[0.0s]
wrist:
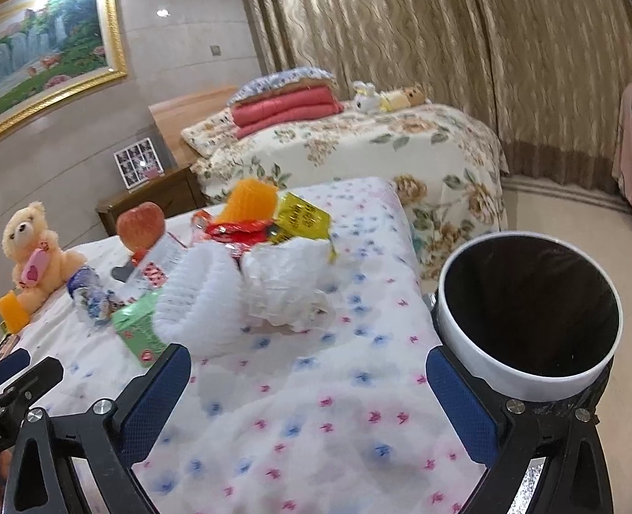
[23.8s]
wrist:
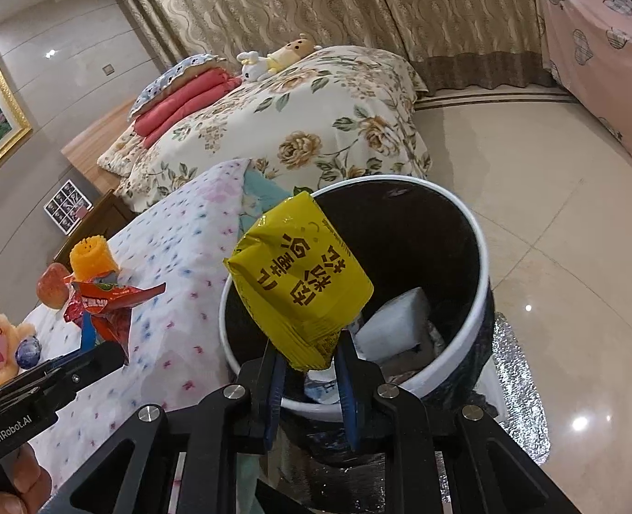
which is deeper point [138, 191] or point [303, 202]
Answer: point [138, 191]
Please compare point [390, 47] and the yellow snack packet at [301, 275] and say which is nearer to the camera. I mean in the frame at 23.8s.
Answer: yellow snack packet at [301, 275]
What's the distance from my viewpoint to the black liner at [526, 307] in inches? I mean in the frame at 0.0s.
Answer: 11.1
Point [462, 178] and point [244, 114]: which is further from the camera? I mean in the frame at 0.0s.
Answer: point [244, 114]
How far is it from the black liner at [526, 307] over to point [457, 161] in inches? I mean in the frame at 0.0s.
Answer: 24.1
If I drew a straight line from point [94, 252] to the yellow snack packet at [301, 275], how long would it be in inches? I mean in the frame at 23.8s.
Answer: 12.1
